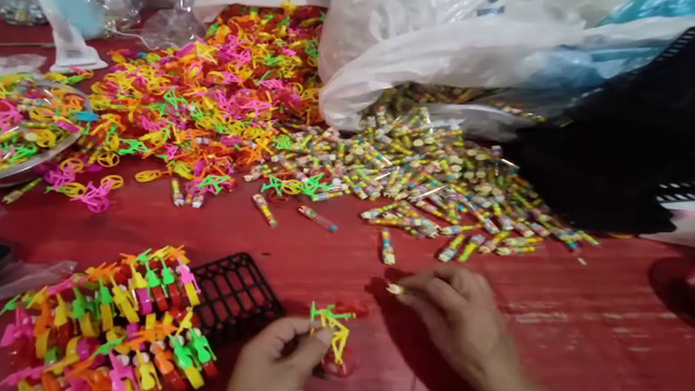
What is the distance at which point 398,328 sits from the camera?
1.375 feet

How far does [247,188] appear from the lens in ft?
1.581

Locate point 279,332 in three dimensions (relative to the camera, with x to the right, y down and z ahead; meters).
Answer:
(-0.062, 0.157, 0.310)

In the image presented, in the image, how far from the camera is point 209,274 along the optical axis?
1.266ft

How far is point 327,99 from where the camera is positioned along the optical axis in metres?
0.510

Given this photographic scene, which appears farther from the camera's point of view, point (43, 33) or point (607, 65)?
point (43, 33)

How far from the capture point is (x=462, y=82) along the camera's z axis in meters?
0.476

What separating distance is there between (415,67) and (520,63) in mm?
122

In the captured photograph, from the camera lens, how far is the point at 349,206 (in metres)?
0.506

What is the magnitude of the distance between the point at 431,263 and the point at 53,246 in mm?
467

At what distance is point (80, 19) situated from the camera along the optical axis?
1.768ft

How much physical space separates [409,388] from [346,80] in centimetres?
46.3

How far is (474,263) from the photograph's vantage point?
50.6cm

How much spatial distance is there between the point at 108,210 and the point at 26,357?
0.224 metres

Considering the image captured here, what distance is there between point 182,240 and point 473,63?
1.500 ft

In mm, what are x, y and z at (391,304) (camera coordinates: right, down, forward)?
(41, 158, 425)

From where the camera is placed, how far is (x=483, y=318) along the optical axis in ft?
1.161

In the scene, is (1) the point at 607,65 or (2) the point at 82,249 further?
(1) the point at 607,65

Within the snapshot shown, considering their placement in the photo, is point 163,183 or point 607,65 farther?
point 607,65

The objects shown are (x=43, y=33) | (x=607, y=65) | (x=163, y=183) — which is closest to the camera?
(x=163, y=183)

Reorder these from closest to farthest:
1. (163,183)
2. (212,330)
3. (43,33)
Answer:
(212,330), (163,183), (43,33)

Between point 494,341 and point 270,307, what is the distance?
0.204 m

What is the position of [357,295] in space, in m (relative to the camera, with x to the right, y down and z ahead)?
(0.005, 0.150, 0.425)
